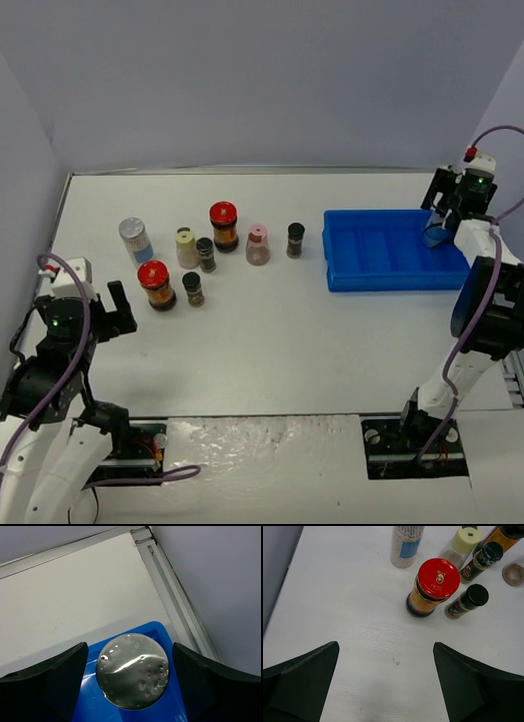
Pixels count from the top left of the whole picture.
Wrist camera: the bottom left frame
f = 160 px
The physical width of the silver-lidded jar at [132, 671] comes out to 55 millimetres.
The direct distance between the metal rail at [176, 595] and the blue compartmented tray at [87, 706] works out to 250 millimetres.
